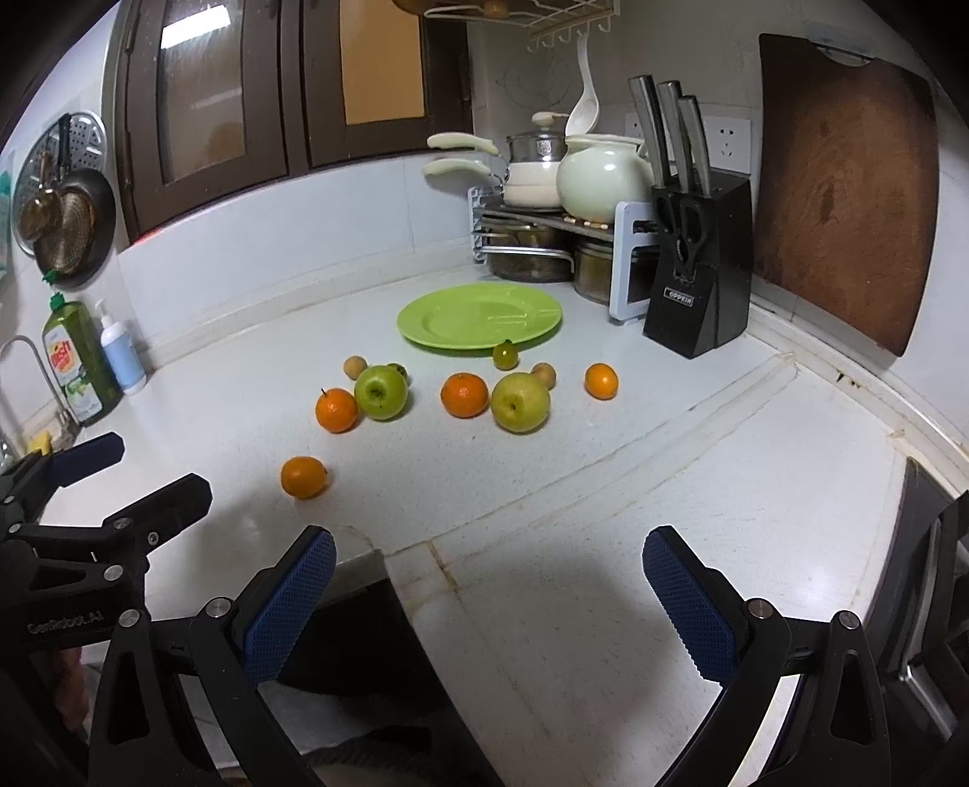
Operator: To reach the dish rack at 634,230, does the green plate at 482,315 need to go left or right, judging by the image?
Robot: Right
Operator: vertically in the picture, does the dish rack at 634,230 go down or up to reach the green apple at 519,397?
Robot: Down
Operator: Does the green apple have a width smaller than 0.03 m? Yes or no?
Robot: No
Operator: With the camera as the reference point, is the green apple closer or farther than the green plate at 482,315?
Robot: Closer
